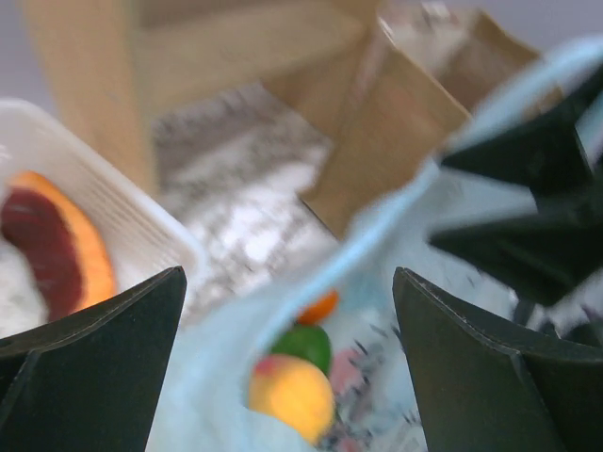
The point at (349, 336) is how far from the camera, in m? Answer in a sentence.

From where the picture was taken, the point at (349, 336) is about 0.474 m away.

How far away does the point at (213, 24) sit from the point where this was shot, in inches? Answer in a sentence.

Seen from the camera, the point at (213, 24) lies at a depth of 17.4 in.

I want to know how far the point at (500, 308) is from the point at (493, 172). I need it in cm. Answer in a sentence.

The point at (493, 172) lies at a distance from the point at (500, 308) of about 34.5 cm.

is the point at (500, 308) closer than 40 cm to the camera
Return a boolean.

False

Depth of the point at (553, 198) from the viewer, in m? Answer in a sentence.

From the lens, the point at (553, 198) is about 0.259 m away.

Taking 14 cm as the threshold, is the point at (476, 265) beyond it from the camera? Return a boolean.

True

